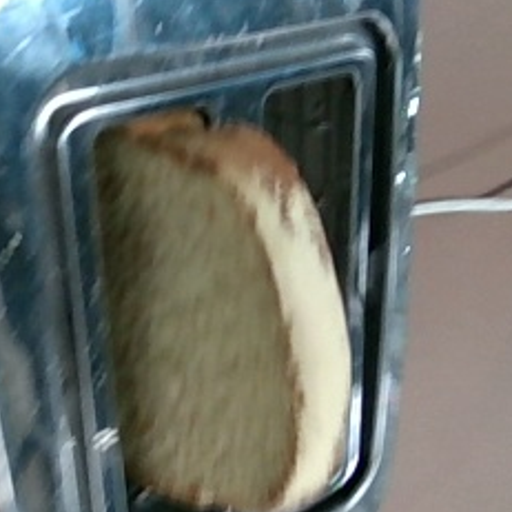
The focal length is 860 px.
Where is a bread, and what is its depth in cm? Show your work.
Location: (218, 309)
Endpoints: (108, 331), (341, 300)
Size in pixels = √((341 - 108)² + (331 - 300)²) = 235 px
True size ≈ 5.7 cm
Distance from the camera = focal length × true size / size in pixels = 860 × 5.7 / 235 = 20.9 cm
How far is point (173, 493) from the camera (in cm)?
22.4
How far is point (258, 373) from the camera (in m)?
0.194
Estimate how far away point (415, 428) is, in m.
0.661
